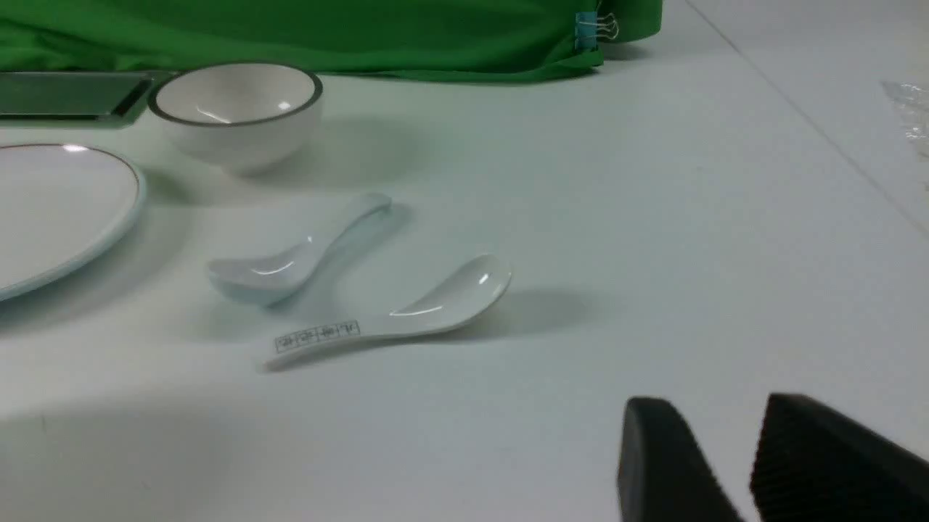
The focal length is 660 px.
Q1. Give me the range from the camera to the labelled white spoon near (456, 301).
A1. 34.3 cm.

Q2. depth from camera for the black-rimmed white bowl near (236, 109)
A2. 48.3 cm.

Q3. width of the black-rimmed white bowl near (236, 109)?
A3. 9.9 cm.

